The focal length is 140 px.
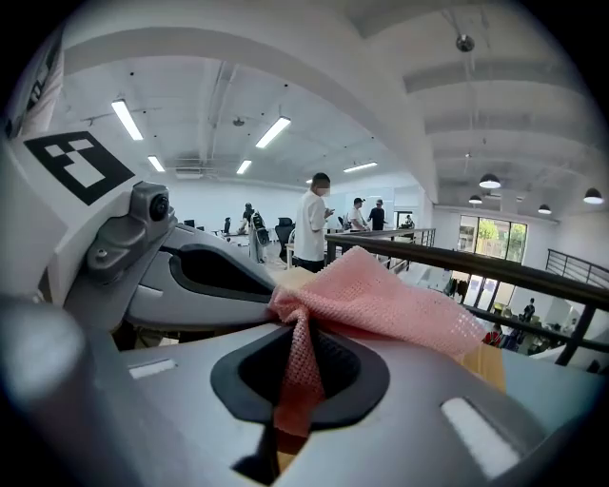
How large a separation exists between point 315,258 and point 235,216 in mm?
4986

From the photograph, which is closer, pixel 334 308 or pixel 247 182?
pixel 334 308

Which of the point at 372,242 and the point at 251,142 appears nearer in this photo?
the point at 372,242

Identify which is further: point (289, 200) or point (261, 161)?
point (289, 200)

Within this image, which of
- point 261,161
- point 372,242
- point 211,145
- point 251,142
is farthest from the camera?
point 261,161

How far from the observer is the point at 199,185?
14.624 feet

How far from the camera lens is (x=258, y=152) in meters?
4.518

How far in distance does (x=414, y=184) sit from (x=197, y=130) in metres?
6.759

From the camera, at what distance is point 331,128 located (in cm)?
335.3

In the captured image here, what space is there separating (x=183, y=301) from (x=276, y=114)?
420.4cm

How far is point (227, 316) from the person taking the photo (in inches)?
2.90

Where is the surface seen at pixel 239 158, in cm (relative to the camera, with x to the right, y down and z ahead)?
(-245.4, -340.9, 473.6)

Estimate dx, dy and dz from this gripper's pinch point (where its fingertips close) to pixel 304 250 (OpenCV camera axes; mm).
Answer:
(23, -17, 1347)

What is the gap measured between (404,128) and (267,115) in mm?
3001

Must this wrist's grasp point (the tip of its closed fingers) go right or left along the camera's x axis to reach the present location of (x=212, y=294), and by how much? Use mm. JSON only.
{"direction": "left", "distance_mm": 48}

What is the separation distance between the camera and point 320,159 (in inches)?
215.70

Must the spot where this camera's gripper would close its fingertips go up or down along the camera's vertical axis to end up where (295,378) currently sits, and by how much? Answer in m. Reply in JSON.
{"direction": "down", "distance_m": 0.034}

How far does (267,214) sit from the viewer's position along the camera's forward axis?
5965 millimetres

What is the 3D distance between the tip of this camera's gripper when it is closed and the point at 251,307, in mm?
35

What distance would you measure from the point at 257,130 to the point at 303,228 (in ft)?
12.505

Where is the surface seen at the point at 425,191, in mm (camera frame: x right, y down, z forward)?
(4024, -1826, 3709)

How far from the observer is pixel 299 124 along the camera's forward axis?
3125mm

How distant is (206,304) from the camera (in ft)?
0.230

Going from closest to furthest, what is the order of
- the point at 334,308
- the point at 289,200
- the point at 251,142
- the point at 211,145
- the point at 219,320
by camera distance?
the point at 219,320
the point at 334,308
the point at 211,145
the point at 251,142
the point at 289,200

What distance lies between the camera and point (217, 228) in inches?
198.86

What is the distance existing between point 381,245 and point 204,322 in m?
0.838

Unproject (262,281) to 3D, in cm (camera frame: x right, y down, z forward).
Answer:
(-3.5, 2.9, 11.8)
